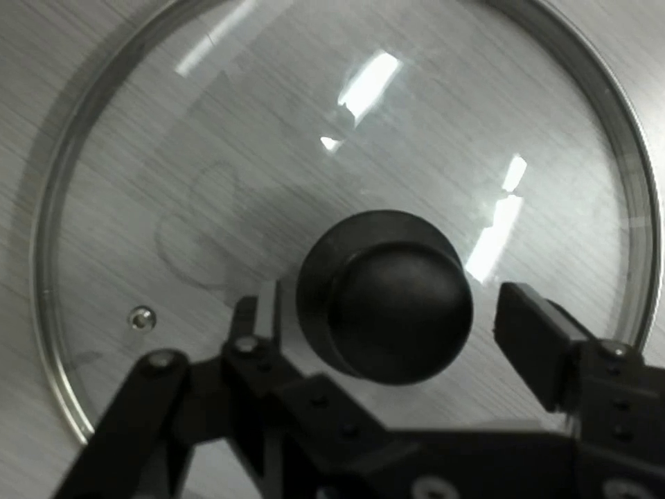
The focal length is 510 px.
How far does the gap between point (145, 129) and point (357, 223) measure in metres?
0.090

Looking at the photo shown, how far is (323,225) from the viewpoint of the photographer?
0.685ft

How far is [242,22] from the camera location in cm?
19.0

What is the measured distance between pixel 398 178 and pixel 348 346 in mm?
82

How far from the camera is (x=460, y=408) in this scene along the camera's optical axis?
0.233m

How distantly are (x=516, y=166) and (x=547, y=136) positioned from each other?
0.057ft

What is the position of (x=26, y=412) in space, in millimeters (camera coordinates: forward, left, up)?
(201, 126, -67)

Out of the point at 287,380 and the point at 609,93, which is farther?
the point at 609,93

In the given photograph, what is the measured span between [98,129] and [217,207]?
2.10 inches

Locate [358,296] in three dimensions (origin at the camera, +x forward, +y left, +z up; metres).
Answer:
(0.158, -0.008, -0.015)

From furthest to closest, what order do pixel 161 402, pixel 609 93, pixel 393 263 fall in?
pixel 609 93
pixel 393 263
pixel 161 402

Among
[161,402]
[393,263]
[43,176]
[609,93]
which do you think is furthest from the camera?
[609,93]

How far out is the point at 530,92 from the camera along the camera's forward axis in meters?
0.214

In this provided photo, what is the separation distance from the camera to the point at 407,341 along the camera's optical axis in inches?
6.29

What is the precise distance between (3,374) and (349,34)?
7.60 inches

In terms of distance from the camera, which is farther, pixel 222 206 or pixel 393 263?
pixel 222 206

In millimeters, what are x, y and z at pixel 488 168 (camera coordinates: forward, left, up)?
(217, -65, 34)

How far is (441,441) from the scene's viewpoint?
9.5 centimetres

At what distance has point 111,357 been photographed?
0.666ft

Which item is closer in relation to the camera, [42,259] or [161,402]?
[161,402]

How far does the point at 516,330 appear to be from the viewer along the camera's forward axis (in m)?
0.157

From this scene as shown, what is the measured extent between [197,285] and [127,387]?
105mm

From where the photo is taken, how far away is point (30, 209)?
0.617ft
